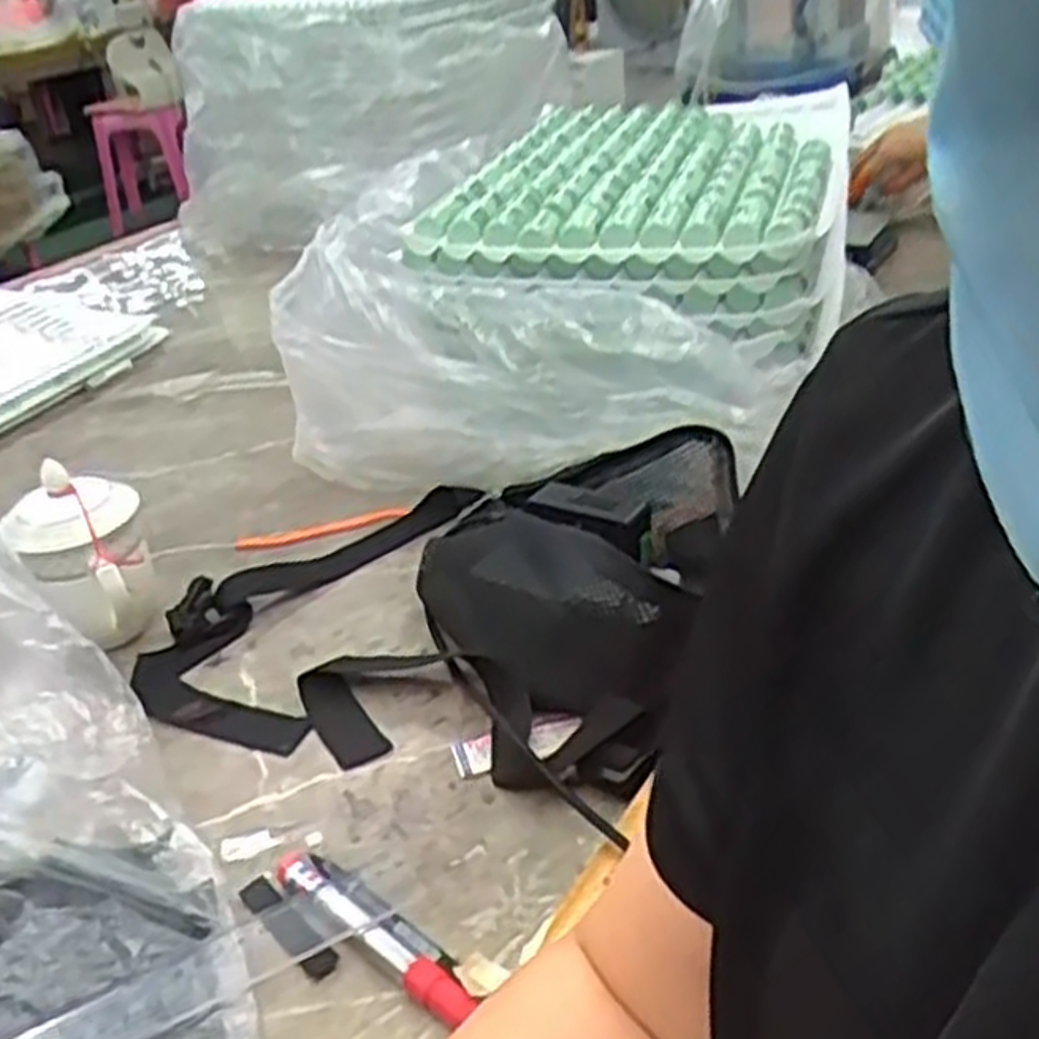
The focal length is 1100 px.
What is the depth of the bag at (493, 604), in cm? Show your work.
Edge pixels: (141, 654), (680, 650)
True size across the view ≈ 34.4 cm
Size in the image = √((680 − 141)² + (654 − 650)²) = 539 px
Distance from the camera = focal length × true size / size in the image = 1100 × 34.4 / 539 = 70.2 cm
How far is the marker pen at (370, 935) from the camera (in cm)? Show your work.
Edge pixels: (289, 855), (470, 1013)
True size across the view ≈ 11.1 cm
Size in the image = √((470 − 289)² + (1013 − 855)²) = 240 px
Distance from the camera = focal length × true size / size in the image = 1100 × 11.1 / 240 = 50.9 cm
